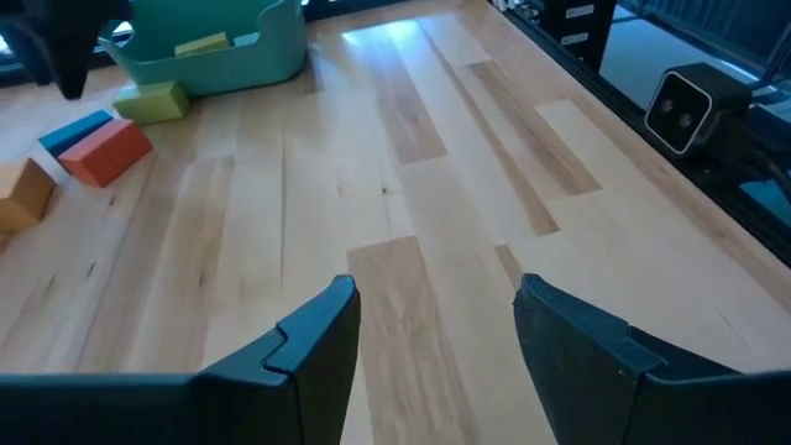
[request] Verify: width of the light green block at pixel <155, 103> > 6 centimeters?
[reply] no
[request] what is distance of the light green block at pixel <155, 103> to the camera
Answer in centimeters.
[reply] The light green block at pixel <155, 103> sits about 40.5 centimeters away.
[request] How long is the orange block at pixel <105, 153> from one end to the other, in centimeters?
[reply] I'd say 6.6 centimeters.
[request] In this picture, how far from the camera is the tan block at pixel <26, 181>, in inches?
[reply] 13.0 inches.
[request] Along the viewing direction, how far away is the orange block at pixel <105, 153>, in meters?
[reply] It's roughly 0.349 meters from the lens.
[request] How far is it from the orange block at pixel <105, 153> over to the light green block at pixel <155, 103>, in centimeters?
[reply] It's about 8.3 centimeters.
